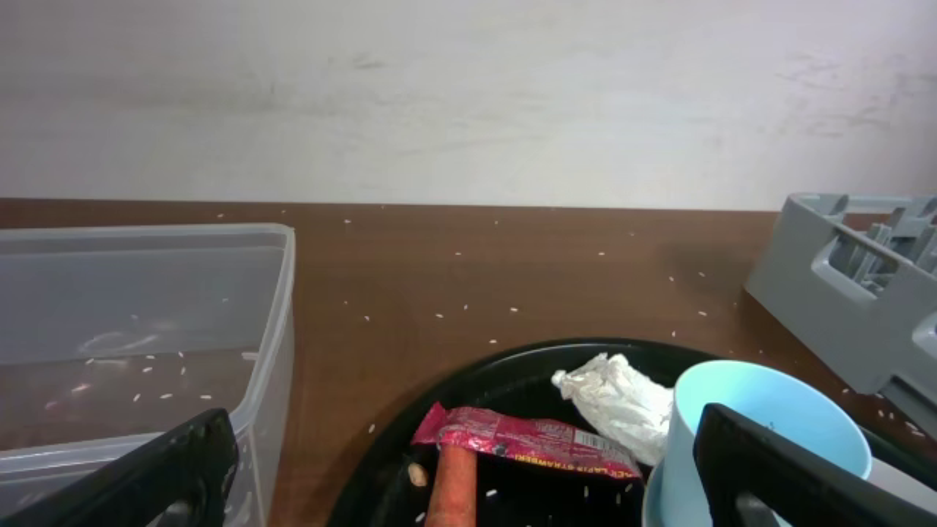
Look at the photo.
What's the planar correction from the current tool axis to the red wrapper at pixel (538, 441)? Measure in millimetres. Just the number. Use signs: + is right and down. (38, 132)
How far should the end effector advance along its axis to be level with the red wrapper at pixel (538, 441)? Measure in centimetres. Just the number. 12.3
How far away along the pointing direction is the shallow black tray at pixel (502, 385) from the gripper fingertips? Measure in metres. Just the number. 0.194
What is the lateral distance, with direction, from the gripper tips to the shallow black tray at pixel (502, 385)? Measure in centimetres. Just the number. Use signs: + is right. 2.4
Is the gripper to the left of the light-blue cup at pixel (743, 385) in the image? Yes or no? Yes
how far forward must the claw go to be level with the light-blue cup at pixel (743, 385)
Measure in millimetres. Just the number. 115
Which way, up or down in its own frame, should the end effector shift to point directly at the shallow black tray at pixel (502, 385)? down
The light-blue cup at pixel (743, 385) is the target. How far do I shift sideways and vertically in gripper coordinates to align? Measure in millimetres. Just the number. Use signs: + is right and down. (137, 86)
